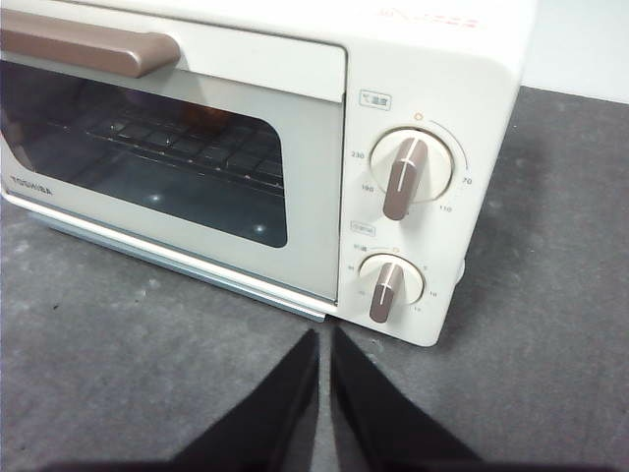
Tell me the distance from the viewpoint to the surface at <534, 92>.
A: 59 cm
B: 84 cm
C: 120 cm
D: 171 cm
A
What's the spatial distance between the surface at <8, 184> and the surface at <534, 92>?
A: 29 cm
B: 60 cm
B
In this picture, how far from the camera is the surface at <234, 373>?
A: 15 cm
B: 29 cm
B
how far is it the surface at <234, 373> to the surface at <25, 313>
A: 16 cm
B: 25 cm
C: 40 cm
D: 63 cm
A
